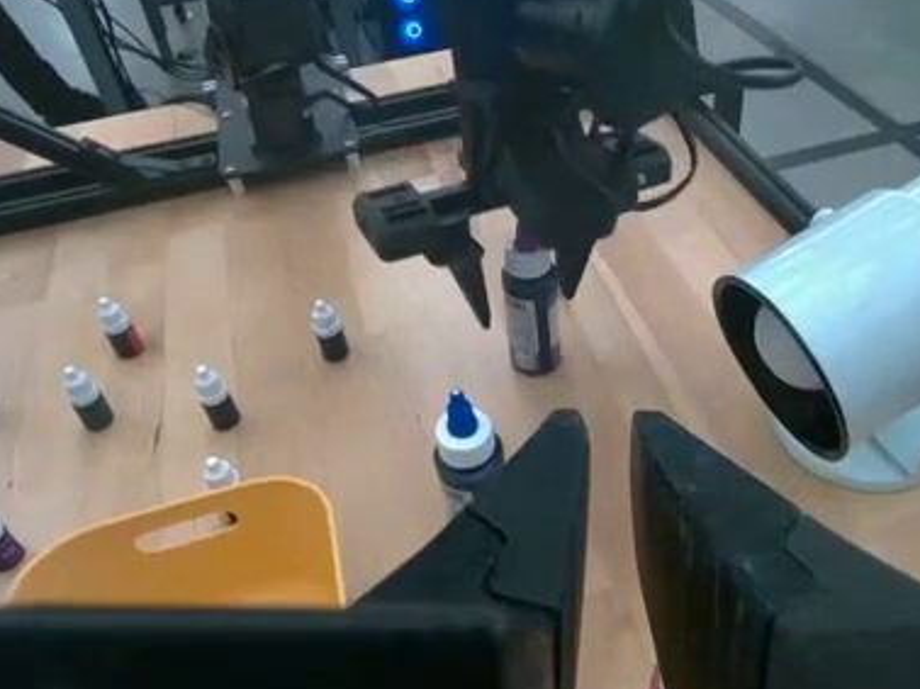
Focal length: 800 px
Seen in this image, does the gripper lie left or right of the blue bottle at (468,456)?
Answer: right
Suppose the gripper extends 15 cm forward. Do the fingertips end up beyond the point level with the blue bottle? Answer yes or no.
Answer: no
